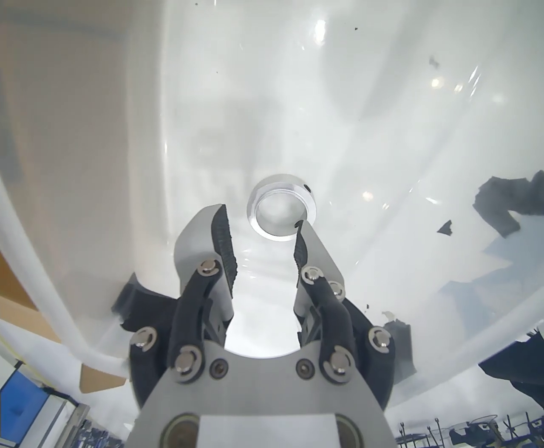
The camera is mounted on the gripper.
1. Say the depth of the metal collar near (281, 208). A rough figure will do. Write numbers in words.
Six inches.
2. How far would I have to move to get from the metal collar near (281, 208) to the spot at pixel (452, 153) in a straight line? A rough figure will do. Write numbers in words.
Five inches.
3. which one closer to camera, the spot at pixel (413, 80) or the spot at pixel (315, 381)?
The spot at pixel (315, 381).
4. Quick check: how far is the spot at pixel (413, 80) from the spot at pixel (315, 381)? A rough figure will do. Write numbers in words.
Six inches.
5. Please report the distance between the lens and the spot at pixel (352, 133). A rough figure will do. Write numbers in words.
Five inches.
